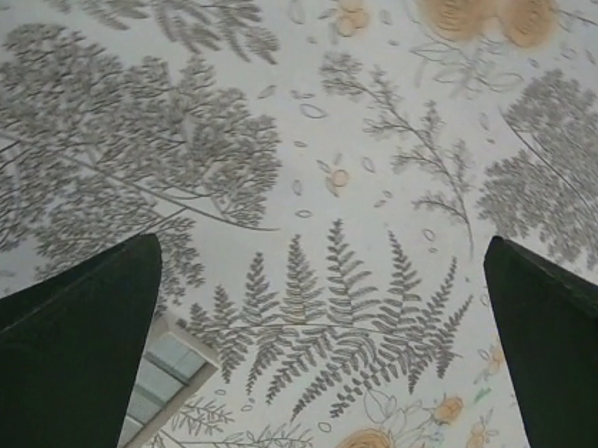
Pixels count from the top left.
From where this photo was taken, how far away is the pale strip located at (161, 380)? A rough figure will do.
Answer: 24 cm
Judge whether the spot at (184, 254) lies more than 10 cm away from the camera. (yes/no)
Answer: yes
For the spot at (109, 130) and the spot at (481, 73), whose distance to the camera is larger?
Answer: the spot at (481, 73)
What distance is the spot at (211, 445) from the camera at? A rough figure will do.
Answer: 26 cm
